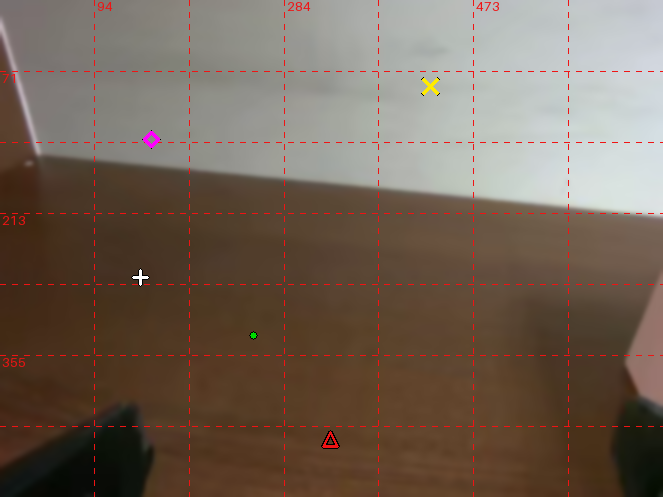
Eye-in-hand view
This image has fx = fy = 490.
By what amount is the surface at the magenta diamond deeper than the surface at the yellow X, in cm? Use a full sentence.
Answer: In this image, the surface at the magenta diamond is behind the surface at the yellow X by roughly 11.3 centimeters.
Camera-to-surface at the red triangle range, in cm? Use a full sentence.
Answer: Relative to the camera, the surface at the red triangle sits at a depth of 29.6 centimeters.
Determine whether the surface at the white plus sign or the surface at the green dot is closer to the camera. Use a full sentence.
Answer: Of the surface at the white plus sign and the surface at the green dot, the shallower in depth is the surface at the green dot.
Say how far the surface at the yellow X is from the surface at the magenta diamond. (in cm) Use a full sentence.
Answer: The estimated distance from the surface at the magenta diamond to the surface at the yellow X is 36.5 centimeters.
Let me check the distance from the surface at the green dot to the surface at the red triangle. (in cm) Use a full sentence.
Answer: The distance separating the surface at the green dot and the surface at the red triangle is roughly 11.5 centimeters.
